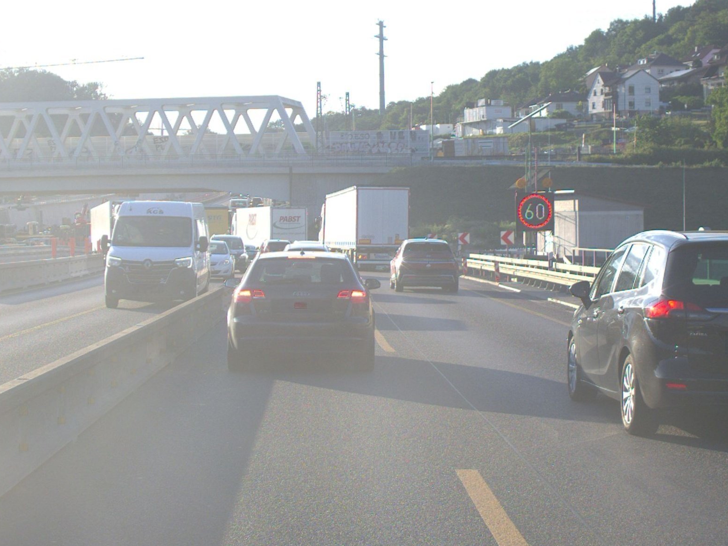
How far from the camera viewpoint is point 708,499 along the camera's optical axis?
9770mm

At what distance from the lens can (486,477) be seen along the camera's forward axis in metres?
10.6

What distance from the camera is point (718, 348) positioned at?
11376 mm

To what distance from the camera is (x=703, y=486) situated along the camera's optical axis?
1036cm

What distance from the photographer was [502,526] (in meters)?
8.69

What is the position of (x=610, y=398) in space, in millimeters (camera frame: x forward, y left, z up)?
(14681, -2253, -1141)

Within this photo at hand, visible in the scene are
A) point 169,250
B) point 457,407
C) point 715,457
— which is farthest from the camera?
point 169,250

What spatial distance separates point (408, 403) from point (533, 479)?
4.89m

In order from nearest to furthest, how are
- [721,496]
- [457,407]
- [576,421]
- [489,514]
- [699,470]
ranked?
[489,514], [721,496], [699,470], [576,421], [457,407]

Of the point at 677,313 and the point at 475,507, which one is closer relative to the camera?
the point at 475,507

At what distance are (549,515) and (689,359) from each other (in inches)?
111

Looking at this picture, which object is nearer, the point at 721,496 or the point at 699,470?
the point at 721,496

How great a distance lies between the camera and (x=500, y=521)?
891cm

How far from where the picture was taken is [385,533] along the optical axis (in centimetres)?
850

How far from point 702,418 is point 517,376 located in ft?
24.2

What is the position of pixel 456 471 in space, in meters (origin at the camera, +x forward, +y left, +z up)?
(10.84, -0.63, -1.34)

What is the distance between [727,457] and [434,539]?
4024 mm

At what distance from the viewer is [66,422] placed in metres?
11.4

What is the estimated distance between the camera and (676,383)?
38.1 ft

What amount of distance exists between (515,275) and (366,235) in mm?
19905

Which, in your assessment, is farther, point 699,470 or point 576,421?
point 576,421

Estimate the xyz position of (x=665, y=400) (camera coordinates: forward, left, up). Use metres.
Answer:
(11.83, -2.22, -0.93)

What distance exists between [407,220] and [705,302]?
6272cm
